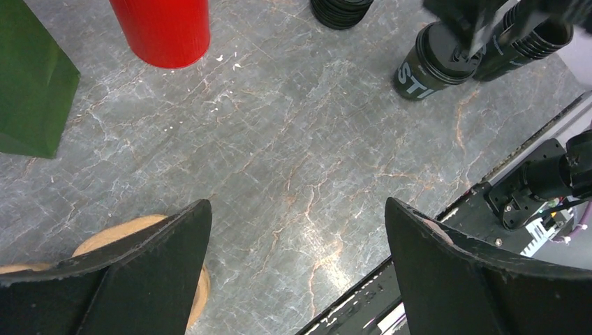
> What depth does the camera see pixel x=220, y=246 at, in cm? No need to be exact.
I'd say 35 cm.
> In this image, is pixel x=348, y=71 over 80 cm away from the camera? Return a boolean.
False
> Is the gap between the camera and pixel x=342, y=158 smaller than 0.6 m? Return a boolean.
True
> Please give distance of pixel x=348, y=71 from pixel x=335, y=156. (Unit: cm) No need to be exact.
Close to 14 cm.
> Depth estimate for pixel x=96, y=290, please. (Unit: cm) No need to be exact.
7 cm from the camera.
